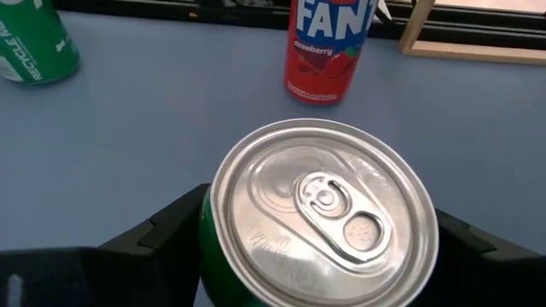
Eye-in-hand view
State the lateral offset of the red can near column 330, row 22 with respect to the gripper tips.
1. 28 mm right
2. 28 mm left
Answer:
1. 28 mm right
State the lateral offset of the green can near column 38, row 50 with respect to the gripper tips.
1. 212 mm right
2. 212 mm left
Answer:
2. 212 mm left
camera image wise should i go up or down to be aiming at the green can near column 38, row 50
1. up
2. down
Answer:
1. up
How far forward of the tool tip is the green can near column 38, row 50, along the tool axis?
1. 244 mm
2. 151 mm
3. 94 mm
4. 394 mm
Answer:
2. 151 mm
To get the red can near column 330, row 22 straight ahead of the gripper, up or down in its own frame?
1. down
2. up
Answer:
2. up
